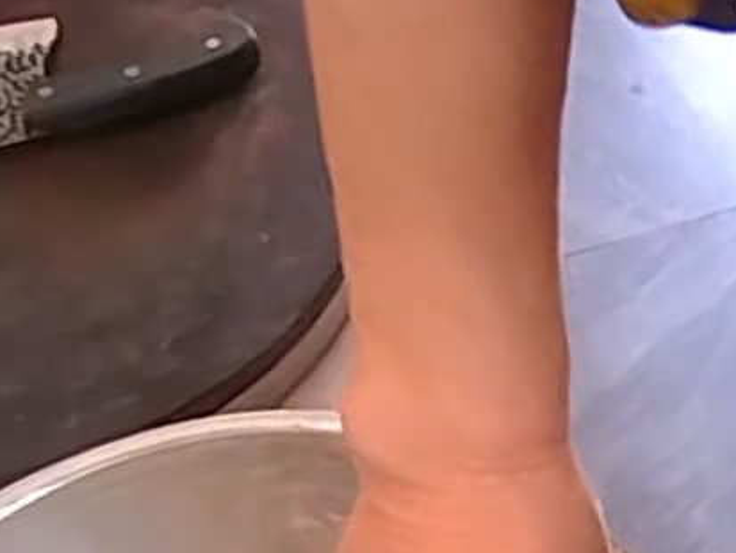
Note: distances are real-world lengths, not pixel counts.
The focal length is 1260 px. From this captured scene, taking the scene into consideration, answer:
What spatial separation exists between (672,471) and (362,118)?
1059mm

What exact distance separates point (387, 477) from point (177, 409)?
165 millimetres

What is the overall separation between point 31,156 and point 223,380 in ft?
0.511

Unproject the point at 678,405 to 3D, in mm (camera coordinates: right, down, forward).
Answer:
(344, 143, 1366)

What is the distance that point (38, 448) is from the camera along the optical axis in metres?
0.521

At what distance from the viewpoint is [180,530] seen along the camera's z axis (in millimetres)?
488

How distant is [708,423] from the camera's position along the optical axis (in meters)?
1.335

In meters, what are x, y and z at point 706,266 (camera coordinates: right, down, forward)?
(0.407, -0.011, 1.467)

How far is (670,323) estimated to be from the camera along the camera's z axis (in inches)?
56.54

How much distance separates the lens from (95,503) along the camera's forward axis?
0.474 meters

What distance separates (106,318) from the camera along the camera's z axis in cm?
54.3

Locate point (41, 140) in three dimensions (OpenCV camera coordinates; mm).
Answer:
(-147, -64, 607)

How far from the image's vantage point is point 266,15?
0.667 meters

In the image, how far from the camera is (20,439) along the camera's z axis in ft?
1.711

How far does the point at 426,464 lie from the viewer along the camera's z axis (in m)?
0.378
